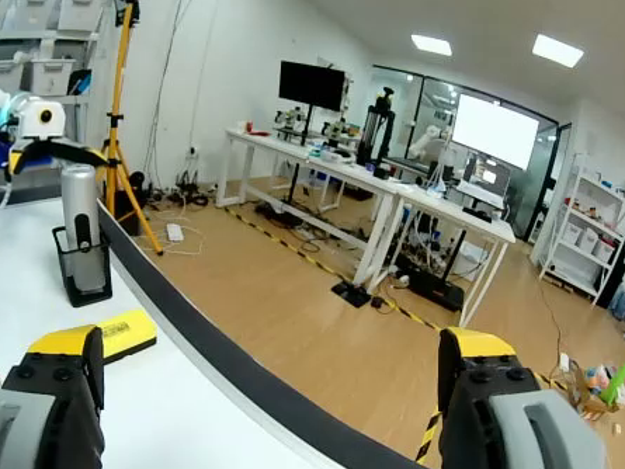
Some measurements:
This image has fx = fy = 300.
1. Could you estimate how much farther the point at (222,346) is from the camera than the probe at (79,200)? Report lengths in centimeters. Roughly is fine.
8 cm
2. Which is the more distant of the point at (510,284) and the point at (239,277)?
the point at (510,284)
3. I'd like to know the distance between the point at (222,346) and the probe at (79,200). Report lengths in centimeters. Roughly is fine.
27 cm
